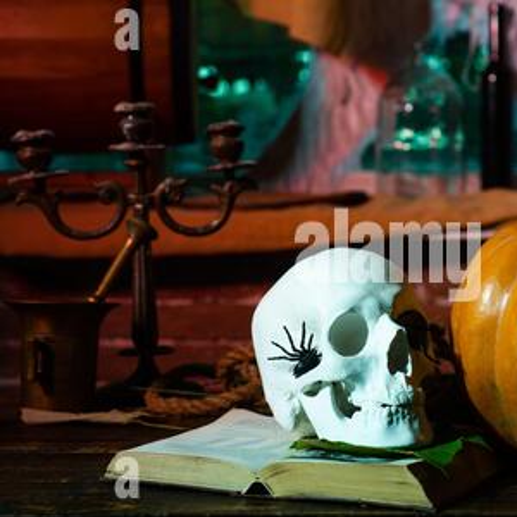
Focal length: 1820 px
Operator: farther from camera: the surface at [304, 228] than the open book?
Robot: Yes
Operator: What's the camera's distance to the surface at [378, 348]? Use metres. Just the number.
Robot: 1.67
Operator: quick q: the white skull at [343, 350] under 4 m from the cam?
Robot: Yes
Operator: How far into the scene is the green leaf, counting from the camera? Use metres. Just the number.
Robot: 1.61
